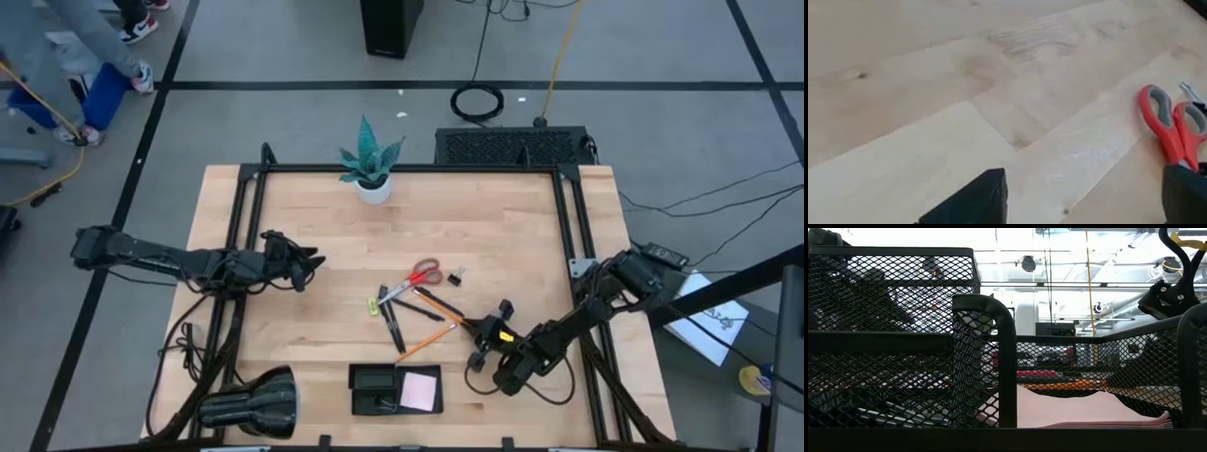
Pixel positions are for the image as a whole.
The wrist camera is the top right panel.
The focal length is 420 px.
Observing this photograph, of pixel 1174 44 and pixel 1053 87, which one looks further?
pixel 1174 44

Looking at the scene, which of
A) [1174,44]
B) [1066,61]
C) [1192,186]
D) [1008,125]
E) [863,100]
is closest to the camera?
[1192,186]

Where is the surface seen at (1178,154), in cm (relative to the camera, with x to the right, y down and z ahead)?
(13.0, 3.2, 30.8)

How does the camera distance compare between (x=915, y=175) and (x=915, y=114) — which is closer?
(x=915, y=175)

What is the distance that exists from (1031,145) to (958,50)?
8.4 centimetres

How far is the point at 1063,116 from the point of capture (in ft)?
0.963

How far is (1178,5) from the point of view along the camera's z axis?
0.621m

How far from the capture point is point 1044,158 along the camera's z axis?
0.841 ft

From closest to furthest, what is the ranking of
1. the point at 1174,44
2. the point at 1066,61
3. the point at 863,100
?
the point at 863,100 → the point at 1066,61 → the point at 1174,44

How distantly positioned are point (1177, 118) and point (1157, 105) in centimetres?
2.7

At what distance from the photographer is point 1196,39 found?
1.800ft

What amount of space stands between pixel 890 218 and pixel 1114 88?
23.1 cm

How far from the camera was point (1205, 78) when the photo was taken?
0.470m

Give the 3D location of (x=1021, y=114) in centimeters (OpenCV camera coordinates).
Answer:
(0.9, 0.2, 27.5)

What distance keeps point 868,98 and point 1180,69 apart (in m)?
0.353

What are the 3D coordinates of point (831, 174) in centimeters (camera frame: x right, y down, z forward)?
(-7.5, 2.7, 18.8)

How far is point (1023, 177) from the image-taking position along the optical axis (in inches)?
9.35

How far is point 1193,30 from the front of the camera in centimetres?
56.9

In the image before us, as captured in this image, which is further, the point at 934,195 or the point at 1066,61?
the point at 1066,61

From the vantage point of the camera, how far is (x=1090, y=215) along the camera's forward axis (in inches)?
9.50

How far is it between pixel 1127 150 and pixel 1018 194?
11.1 cm

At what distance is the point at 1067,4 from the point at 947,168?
26.9 cm

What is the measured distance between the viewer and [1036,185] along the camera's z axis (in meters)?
0.238
